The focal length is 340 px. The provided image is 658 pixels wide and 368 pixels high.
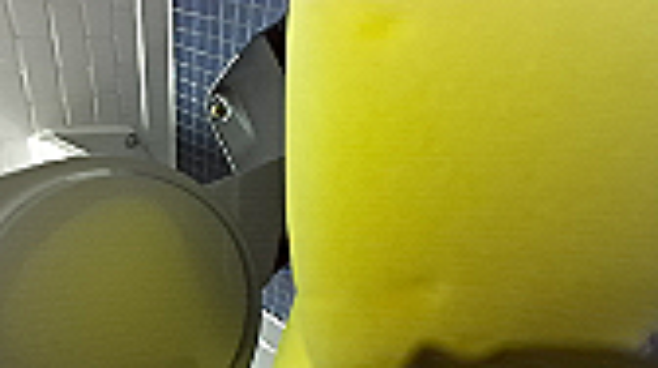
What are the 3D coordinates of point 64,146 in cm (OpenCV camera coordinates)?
(-64.8, -10.2, 86.3)

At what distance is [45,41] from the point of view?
33.76 inches

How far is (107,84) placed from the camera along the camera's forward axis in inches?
39.52

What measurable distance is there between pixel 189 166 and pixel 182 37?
1.462ft

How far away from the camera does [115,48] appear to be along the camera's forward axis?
3.260 ft

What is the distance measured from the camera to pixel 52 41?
87.1cm

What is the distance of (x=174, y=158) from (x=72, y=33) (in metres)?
0.49

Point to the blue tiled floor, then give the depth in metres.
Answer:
[221,45], 1.001 metres

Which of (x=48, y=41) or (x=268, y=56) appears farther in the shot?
(x=48, y=41)

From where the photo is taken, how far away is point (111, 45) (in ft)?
3.22

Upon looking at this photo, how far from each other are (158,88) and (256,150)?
0.66 meters

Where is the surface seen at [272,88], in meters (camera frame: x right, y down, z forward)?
(-0.085, -0.178, 0.615)

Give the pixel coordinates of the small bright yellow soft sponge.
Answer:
[471,185]

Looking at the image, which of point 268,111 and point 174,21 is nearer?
point 268,111

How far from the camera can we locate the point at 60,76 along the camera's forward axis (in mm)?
903

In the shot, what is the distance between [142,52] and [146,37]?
0.05 metres

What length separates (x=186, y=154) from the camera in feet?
4.15

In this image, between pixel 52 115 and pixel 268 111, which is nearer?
pixel 268 111

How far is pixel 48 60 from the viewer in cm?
87.4
